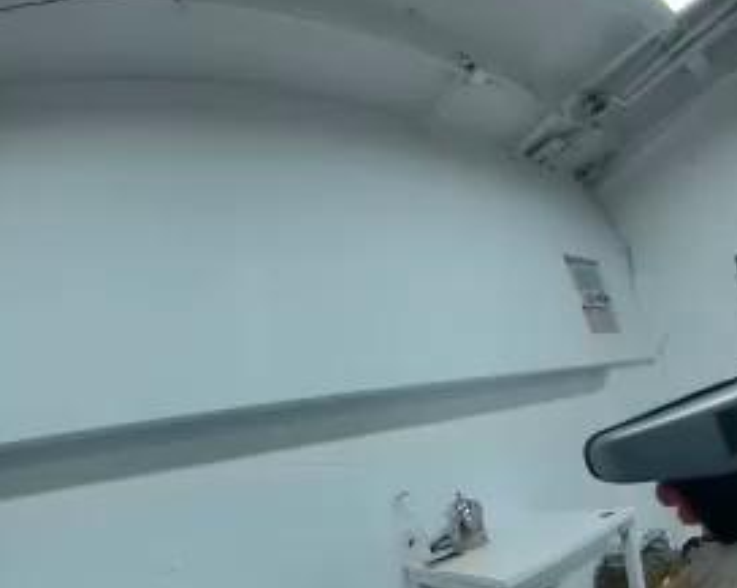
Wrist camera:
Seen from the camera, pixel (x=611, y=415) lies further off than pixel (x=109, y=180) by about 0.87 meters.
Seen from the camera, pixel (x=448, y=340) lies further off than pixel (x=6, y=272) by about 0.63 meters.
Seen from the camera, pixel (x=421, y=109) lies further off than pixel (x=33, y=456) by about 1.40 meters.
Pixel (x=247, y=567) lies at roughly 1.13 meters from the camera.
The direct distance between pixel (x=421, y=109) and pixel (x=611, y=415) works out to 2.20 meters.
The vector from pixel (x=109, y=180) to pixel (x=448, y=340) has a length of 1.52 meters.
